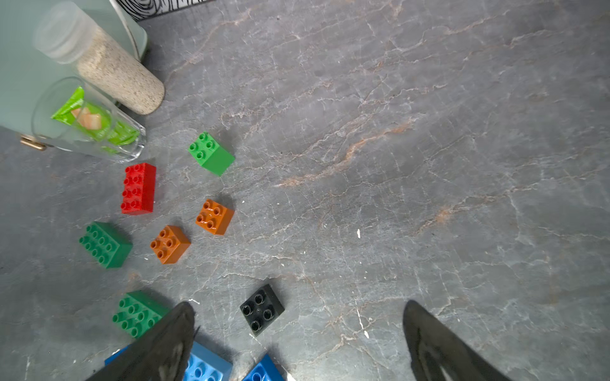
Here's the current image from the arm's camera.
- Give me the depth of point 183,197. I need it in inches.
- 11.6 in or so.
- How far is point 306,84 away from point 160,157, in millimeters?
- They're about 237 mm apart.
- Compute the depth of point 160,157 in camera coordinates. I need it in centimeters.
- Depth: 32.0 cm.
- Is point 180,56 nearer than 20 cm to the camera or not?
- no
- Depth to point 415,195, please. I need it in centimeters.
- It's roughly 22.7 cm from the lens.
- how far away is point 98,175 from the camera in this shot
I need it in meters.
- 0.340 m.
